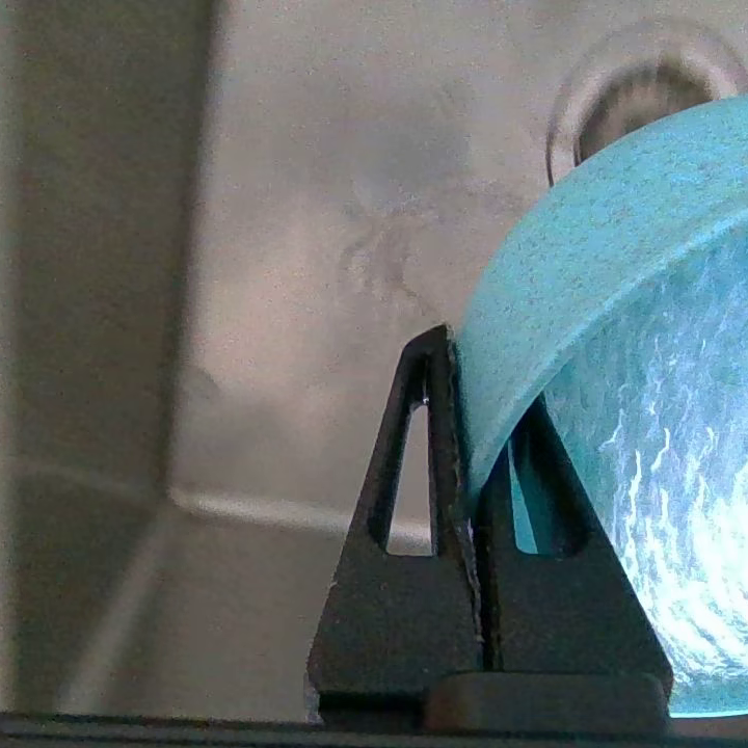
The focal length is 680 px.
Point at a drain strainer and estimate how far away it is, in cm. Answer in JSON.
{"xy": [663, 65], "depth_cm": 36.5}
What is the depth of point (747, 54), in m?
0.366
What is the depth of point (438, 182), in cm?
37.7
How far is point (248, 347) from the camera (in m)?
0.400
